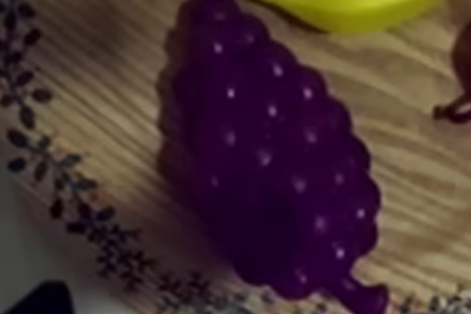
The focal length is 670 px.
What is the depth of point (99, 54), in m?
0.264
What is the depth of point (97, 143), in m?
0.266
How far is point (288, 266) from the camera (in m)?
0.244
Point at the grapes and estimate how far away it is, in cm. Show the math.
Position in the image: (279, 162)
Edges: (199, 222), (349, 113)
Size in pixels = sqrt((349 - 199)**2 + (222 - 113)**2) = 185 px
Physical size ~ 6.8 cm
Distance from the camera = focal length * physical size / size in pixels = 670 * 6.8 / 185 = 24.6 cm
